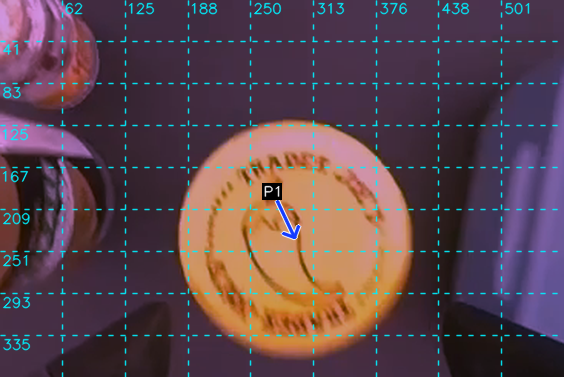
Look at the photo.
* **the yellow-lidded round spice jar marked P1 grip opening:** 0.049 m.
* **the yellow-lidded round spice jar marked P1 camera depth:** 0.103 m.
